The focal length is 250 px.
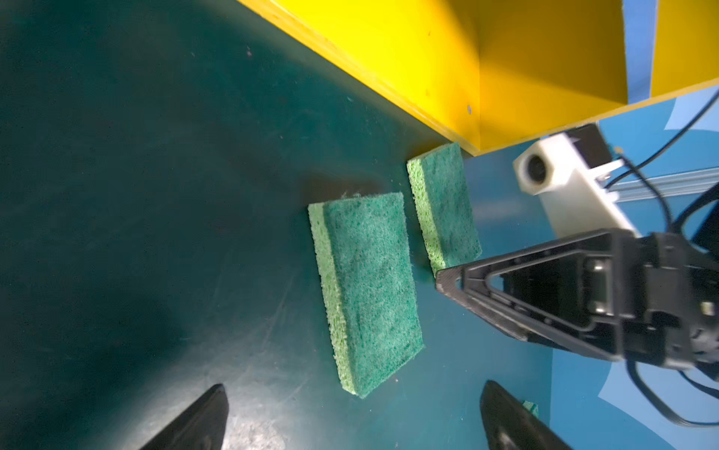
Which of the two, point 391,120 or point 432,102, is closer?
point 391,120

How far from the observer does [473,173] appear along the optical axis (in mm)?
315

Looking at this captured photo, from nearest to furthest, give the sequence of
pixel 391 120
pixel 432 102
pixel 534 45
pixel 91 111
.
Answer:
pixel 91 111, pixel 391 120, pixel 432 102, pixel 534 45

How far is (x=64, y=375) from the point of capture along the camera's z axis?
3.45 inches

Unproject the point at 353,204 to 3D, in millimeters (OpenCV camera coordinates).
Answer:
(-1, -25, 152)

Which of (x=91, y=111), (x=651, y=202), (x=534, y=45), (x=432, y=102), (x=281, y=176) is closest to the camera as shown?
(x=91, y=111)

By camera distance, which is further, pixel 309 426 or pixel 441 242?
pixel 441 242

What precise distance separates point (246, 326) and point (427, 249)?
17.1cm

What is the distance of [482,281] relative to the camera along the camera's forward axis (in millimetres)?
148

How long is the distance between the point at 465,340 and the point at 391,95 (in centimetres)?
25.1

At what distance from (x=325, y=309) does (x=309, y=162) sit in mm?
87

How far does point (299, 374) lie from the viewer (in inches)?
5.89

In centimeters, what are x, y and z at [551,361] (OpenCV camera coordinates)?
(45.9, 24.0, 58.4)

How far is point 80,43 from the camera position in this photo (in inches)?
3.63

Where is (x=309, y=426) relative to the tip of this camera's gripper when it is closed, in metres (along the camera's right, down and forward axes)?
(-0.026, 0.049, 0.059)

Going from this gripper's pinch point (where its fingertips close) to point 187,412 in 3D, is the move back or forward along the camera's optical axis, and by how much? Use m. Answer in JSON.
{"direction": "back", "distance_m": 0.018}

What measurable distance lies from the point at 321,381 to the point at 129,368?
0.322ft

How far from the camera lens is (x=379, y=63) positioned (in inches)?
7.22

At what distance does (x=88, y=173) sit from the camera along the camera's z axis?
0.093m

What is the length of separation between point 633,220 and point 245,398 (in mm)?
916

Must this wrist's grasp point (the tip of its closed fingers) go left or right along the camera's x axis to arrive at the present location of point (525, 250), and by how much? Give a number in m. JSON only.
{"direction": "right", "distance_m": 0.101}

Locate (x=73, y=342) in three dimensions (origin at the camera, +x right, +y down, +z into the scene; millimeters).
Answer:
(-100, 30, 89)

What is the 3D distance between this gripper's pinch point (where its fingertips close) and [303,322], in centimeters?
6.7

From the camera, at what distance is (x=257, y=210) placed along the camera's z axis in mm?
134

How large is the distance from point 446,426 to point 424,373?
74 mm

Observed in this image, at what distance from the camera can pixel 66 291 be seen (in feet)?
0.290
